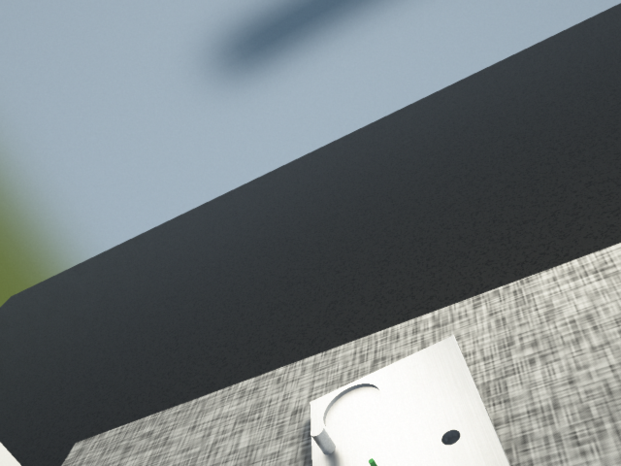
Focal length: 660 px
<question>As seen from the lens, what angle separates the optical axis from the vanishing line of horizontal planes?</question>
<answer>20°</answer>
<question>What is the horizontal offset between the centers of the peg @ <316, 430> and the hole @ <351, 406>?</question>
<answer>1.7 inches</answer>
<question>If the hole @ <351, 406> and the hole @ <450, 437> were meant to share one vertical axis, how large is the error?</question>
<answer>4.1 inches</answer>
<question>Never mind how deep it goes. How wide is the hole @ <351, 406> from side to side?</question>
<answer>2.1 inches</answer>
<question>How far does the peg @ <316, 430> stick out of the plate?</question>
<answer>0.8 inches</answer>
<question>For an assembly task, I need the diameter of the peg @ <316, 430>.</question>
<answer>0.4 inches</answer>
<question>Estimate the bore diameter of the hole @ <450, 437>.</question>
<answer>0.5 inches</answer>
